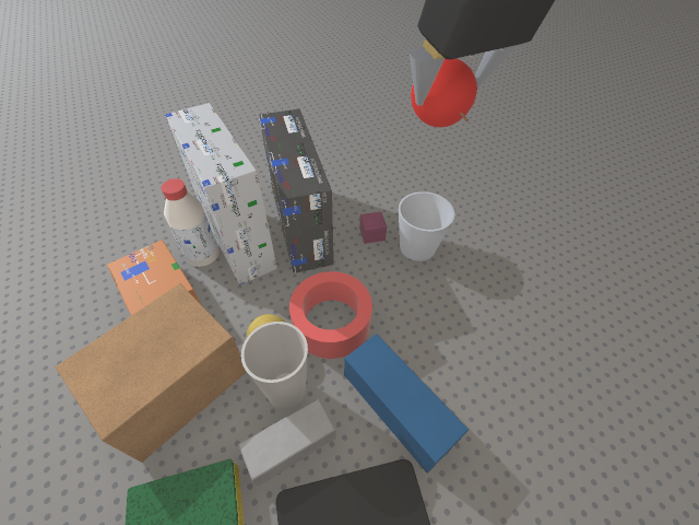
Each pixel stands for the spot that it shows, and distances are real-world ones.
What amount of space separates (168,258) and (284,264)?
0.554 ft

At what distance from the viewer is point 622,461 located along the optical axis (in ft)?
1.488

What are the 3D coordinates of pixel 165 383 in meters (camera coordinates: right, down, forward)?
(-0.191, 0.125, 0.403)

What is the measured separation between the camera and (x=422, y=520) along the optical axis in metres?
0.407

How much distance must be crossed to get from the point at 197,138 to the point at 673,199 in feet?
2.774

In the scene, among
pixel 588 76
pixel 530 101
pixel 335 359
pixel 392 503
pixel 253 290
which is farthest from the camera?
pixel 588 76

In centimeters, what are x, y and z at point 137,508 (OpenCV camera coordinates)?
(-21.1, 24.4, 38.7)

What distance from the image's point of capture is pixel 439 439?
0.413m

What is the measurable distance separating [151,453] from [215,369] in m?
0.120

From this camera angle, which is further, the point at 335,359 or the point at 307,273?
the point at 307,273

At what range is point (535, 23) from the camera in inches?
11.97

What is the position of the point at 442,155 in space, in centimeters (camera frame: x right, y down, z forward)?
(19.4, -22.1, 80.8)

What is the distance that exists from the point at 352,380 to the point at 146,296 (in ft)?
0.947

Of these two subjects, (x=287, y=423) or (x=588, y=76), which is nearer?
(x=287, y=423)

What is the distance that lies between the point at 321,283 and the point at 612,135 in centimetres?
76.9

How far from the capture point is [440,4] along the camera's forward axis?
273 millimetres

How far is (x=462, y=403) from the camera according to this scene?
0.492 metres

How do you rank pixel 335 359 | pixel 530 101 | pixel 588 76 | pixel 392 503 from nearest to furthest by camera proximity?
pixel 392 503 → pixel 335 359 → pixel 530 101 → pixel 588 76

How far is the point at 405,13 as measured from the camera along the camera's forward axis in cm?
127.9

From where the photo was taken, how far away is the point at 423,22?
29.3 cm

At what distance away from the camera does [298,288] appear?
53.8 cm

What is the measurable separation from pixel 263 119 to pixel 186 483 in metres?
0.492
